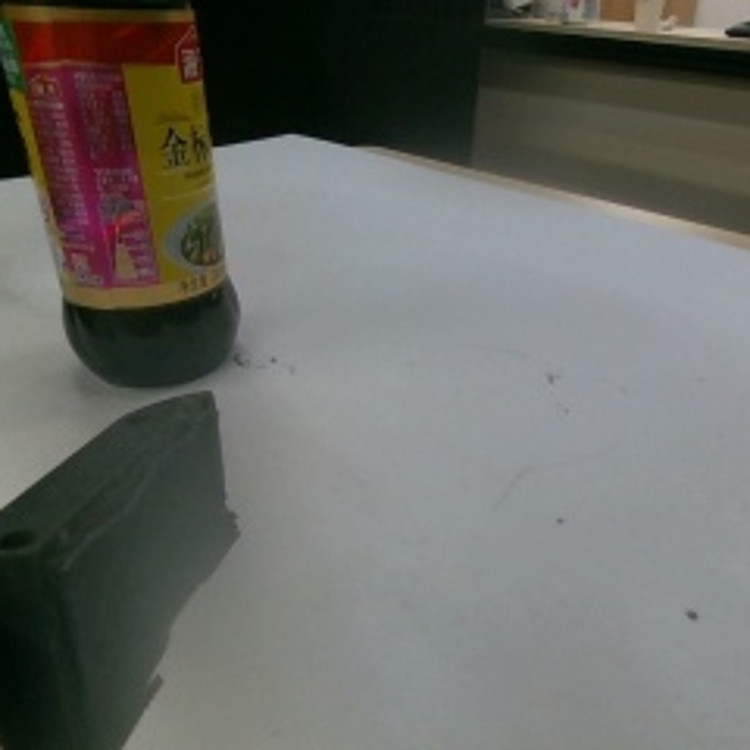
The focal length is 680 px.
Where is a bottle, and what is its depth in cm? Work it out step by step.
Location: (129, 201)
Opposite edges: (41, 205), (211, 164)
Apparent size = sqrt((211 - 41)^2 + (205 - 164)^2) = 175 px
Physical size ≈ 5.7 cm
Distance = focal length * physical size / apparent size = 680 * 5.7 / 175 = 22.1 cm
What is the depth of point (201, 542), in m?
0.079
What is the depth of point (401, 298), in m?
0.351
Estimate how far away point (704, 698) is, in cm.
15.8
